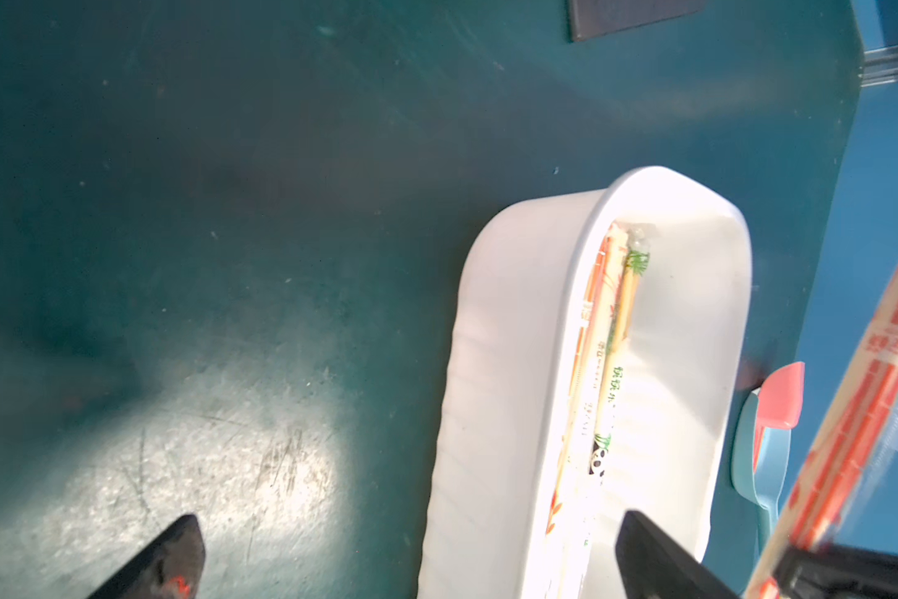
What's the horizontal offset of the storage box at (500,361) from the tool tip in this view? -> Roughly 0.031 m to the right.
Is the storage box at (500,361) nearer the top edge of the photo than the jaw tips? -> Yes.
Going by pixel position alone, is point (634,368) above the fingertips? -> Yes.
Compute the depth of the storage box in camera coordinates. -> I'd estimate 0.146 m.
